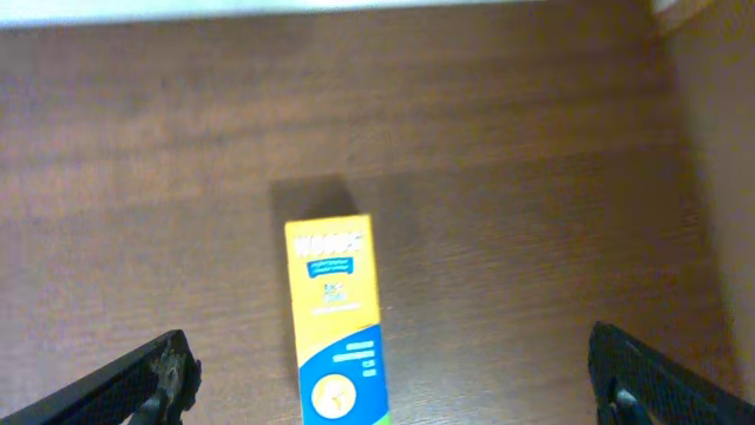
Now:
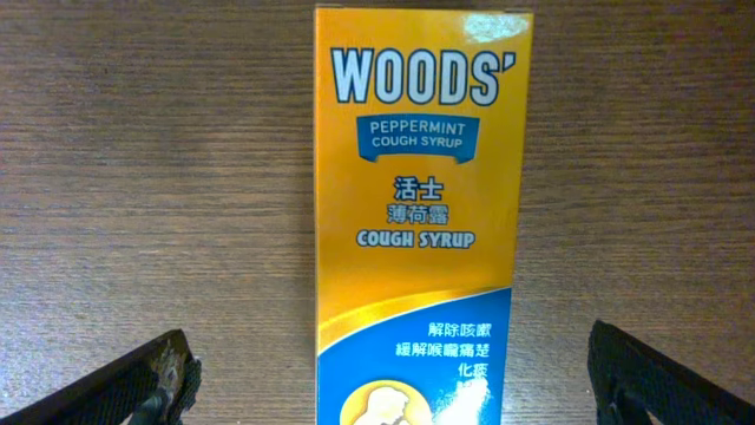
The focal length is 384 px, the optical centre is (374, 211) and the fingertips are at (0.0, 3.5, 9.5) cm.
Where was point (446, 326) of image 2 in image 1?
[354, 344]
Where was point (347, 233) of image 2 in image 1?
[306, 310]
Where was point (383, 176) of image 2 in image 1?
[319, 284]
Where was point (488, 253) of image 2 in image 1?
[366, 310]
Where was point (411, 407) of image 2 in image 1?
[345, 387]
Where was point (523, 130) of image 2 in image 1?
[372, 259]
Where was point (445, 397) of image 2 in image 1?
[359, 379]
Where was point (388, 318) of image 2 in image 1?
[329, 344]
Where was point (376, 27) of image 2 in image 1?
[310, 227]
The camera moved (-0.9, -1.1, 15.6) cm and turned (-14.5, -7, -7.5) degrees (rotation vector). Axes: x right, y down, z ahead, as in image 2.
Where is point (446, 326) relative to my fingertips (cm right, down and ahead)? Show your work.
Match in image 1: (354, 344)
Lens distortion: small
With the camera's turn undone = (354, 344) rotated by (14.5, 7, 7.5) degrees = (391, 241)
Disparity in y = 241 − 326 = -85 px
Pixels from centre = 241 − 211 = 30 px
Depth = (focal length × move down − pixels from centre × move ahead) ÷ disparity = (384 × (-1.1) − 30 × 15.6) ÷ (-85) = (-422.4 − 468) ÷ (-85) = -890.4 ÷ (-85) = 10.5 cm
Right of the camera = (x − centre x) × depth ÷ focal length = (446 − 374) × 10.5 ÷ 384 = 2.0 cm
Down from the camera = (y − centre y) × depth ÷ focal length = (326 − 211) × 10.5 ÷ 384 = 3.1 cm
From the fingertips = (right, down, depth) − fingertips = (2.0, 3.1, 10.5) − (0.0, 3.5, 9.5) = (2.0, -0.4, 1.0) cm
Would closing now pinch that exact spot? maybe
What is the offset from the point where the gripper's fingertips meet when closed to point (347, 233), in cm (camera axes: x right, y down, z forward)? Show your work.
Match in image 1: (306, 310)
Lens distortion: small
With the camera's turn undone = (306, 310) rotated by (14.5, 7, 7.5) degrees = (349, 204)
Disparity in y = 204 − 233 = -29 px
Pixels from centre = 204 − 211 = -7 px
Depth = (focal length × move down − pixels from centre × move ahead) ÷ disparity = (384 × (-1.1) − (-7) × 15.6) ÷ (-29) = (-422.4 − (-109.2)) ÷ (-29) = -313.2 ÷ (-29) = 10.8 cm
Right of the camera = (x − centre x) × depth ÷ focal length = (347 − 374) × 10.8 ÷ 384 = -0.8 cm
Down from the camera = (y − centre y) × depth ÷ focal length = (233 − 211) × 10.8 ÷ 384 = 0.6 cm
From the fingertips = (right, down, depth) − fingertips = (-0.8, 0.6, 10.8) − (0.0, 3.5, 9.5) = (-0.8, -2.9, 1.3) cm
Would closing now pinch that exact spot? no
